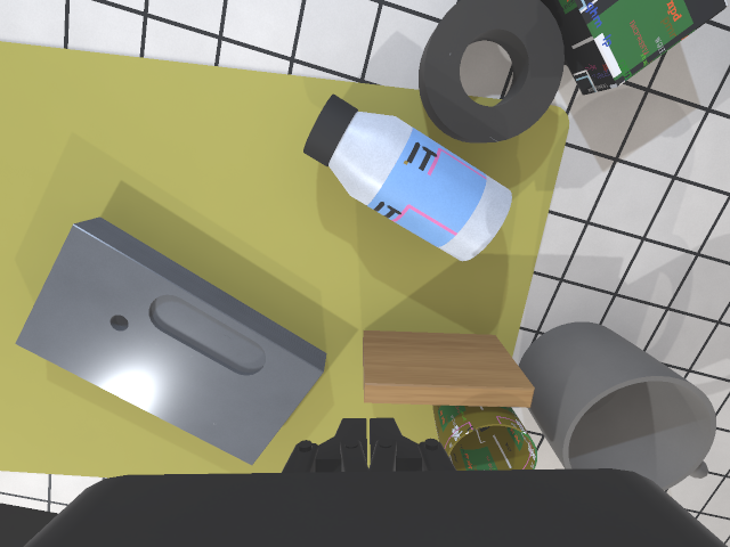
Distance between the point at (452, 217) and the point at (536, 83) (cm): 8 centimeters
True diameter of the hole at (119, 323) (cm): 1 centimeter
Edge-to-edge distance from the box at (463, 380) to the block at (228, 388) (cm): 2 centimeters
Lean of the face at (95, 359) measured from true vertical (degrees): 90 degrees
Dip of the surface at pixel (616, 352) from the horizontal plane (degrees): 89 degrees
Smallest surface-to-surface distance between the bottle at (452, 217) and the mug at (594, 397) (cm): 8 centimeters
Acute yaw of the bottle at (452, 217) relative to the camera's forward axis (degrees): 56 degrees
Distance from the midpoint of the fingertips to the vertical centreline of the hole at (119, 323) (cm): 13 centimeters
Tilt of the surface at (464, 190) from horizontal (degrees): 24 degrees
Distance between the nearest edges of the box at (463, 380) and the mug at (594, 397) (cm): 2 centimeters
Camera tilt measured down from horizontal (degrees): 72 degrees
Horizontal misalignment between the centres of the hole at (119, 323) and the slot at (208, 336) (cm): 5 centimeters
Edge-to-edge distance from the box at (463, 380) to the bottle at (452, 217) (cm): 5 centimeters
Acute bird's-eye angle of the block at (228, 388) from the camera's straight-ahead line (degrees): 52 degrees
